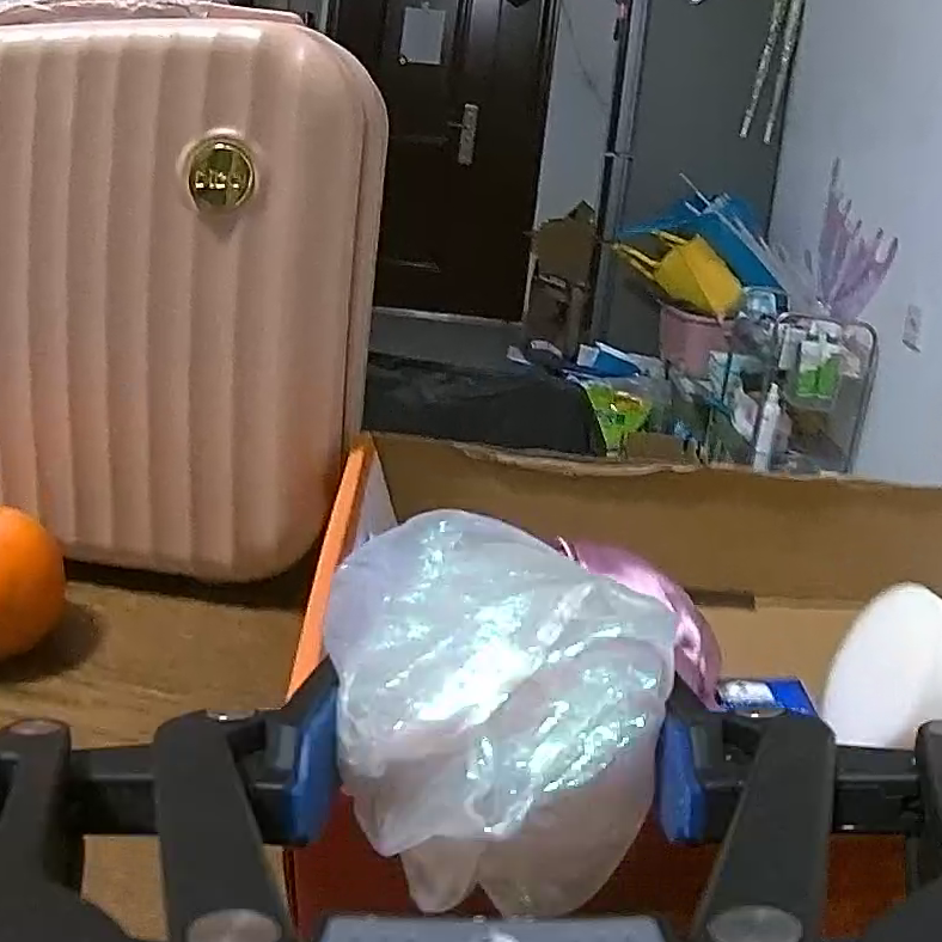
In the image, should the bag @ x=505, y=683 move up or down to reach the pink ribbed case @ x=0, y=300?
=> up
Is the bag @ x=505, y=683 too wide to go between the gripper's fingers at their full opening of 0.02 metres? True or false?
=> True
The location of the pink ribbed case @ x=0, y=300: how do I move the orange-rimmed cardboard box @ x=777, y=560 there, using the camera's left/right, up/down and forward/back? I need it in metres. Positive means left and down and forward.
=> [0.328, -0.110, -0.097]
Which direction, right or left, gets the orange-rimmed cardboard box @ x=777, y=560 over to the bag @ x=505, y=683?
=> left
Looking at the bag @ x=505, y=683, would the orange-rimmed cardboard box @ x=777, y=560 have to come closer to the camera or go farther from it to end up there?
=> closer
